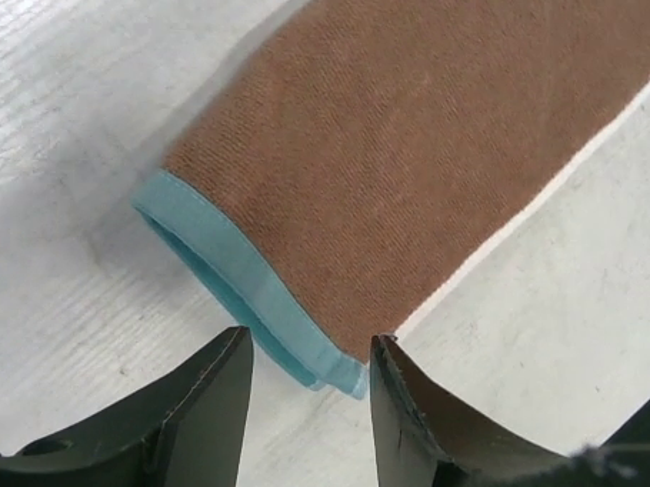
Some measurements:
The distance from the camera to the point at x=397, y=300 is 240 mm.
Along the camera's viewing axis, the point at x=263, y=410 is 235 mm out.
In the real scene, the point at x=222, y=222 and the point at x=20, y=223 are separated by 66 mm, point to point.
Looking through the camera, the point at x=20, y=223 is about 183 mm away.
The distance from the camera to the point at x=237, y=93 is 194 mm.
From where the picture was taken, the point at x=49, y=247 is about 188 mm away.
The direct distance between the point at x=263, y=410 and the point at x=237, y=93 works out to 129 mm.
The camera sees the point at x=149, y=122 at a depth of 190 mm.
